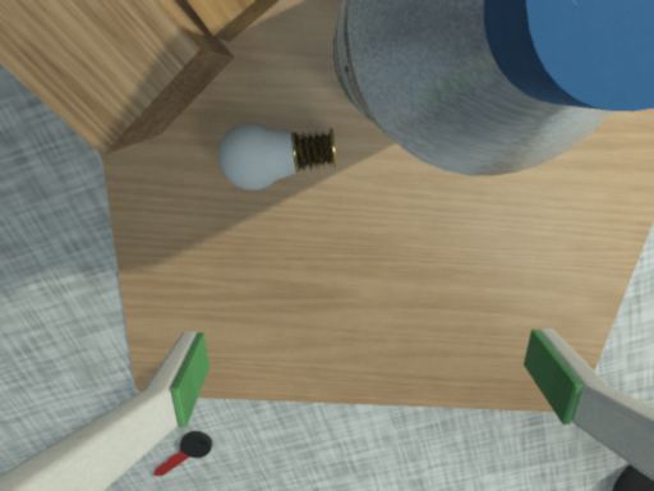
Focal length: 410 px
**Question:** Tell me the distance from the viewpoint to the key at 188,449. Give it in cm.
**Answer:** 24.8 cm

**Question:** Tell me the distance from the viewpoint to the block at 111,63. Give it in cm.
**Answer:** 12.0 cm

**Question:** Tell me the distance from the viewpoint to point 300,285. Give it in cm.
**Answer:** 20.9 cm

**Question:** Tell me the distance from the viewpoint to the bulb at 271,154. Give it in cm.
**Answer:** 15.9 cm

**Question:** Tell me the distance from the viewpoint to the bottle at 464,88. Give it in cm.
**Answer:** 6.9 cm

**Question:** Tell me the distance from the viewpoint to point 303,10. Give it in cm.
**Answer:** 16.1 cm

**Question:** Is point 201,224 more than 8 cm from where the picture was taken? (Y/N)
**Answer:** Y

